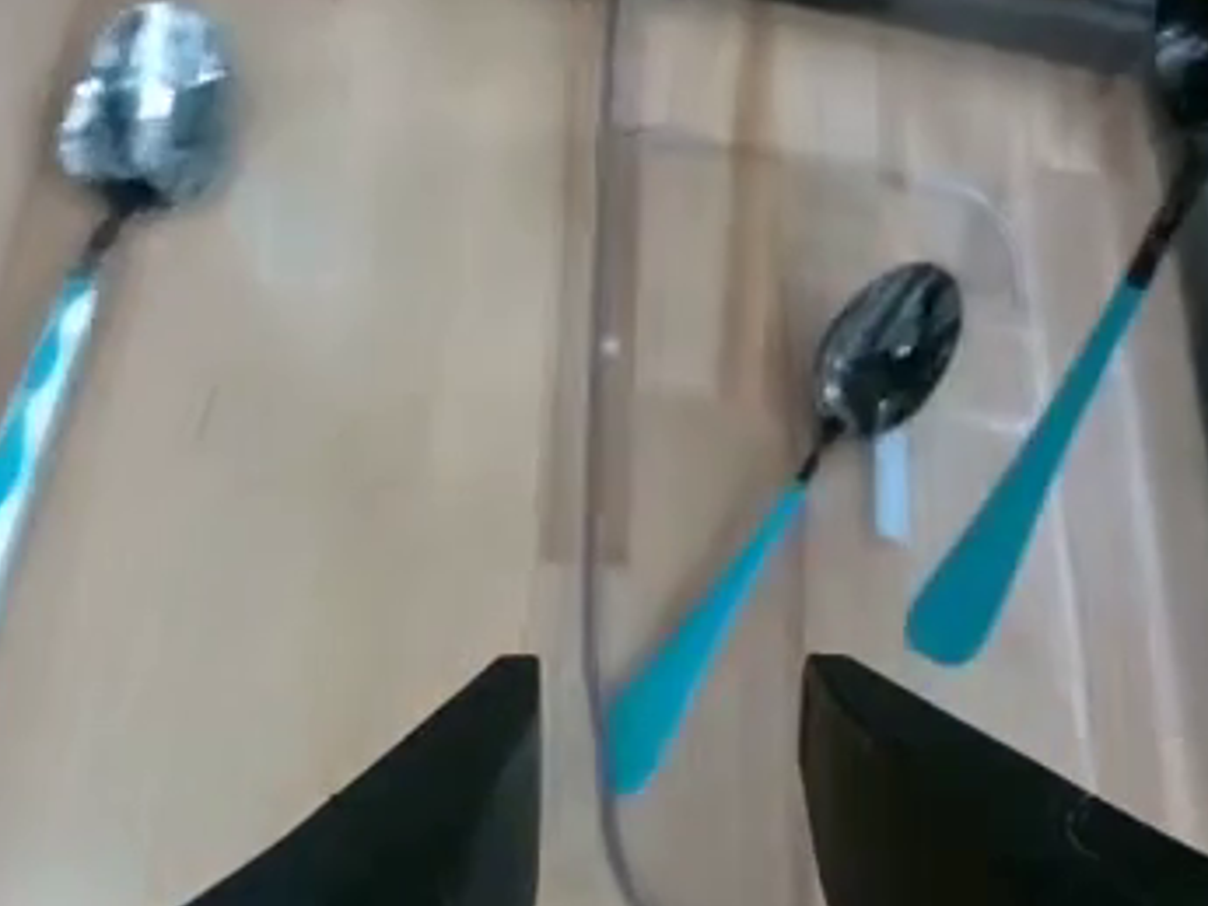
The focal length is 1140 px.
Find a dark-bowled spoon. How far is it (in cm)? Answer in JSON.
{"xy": [894, 334], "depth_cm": 31.2}
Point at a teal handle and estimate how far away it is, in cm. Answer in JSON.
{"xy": [653, 701], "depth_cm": 28.5}
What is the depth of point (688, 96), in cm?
35.5
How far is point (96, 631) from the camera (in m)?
0.264
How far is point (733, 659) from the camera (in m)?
0.295
